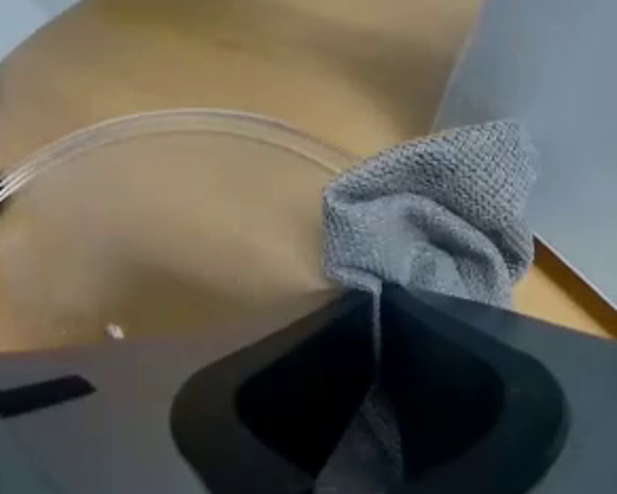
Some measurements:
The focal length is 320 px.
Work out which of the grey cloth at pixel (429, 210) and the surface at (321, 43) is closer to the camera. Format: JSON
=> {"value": "grey cloth at pixel (429, 210)"}
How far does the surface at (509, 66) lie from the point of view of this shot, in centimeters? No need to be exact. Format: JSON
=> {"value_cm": 8}
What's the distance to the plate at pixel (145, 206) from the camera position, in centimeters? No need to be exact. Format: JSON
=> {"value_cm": 14}
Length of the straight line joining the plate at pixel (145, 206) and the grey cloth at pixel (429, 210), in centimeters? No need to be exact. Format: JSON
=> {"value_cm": 12}
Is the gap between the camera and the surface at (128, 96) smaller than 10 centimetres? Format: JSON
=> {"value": false}
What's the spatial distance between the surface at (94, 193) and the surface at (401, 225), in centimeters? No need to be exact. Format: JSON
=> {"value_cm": 14}
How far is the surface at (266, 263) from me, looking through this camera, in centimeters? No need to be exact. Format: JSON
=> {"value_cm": 13}
